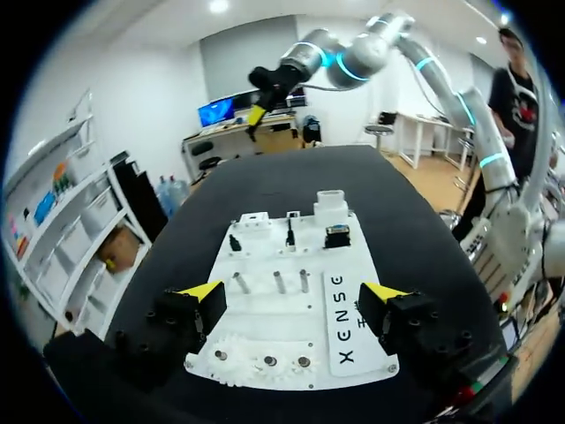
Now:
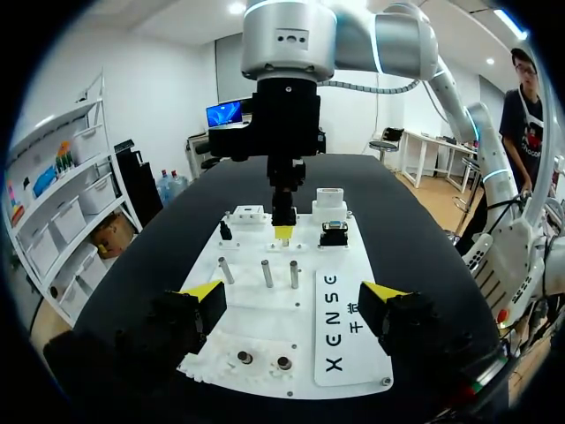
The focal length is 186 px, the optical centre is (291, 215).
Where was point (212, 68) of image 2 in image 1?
[199, 67]
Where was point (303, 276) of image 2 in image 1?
[312, 279]
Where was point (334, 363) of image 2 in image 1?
[346, 356]
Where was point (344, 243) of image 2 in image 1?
[347, 243]
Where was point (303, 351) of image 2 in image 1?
[318, 347]
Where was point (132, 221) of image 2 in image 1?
[136, 232]
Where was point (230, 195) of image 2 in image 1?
[234, 203]
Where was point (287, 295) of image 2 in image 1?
[299, 299]
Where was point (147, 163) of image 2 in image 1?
[144, 172]
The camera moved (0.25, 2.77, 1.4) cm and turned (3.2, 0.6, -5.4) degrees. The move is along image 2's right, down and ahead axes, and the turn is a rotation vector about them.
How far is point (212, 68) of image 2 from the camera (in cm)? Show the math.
Match in image 1: (199, 67)
Lens distortion: too large to triangulate
Depth by eye ≈ 233.0 cm
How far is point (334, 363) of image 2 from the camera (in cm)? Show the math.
Match in image 1: (346, 356)
Lens distortion: too large to triangulate
Depth by eye ≈ 12.8 cm
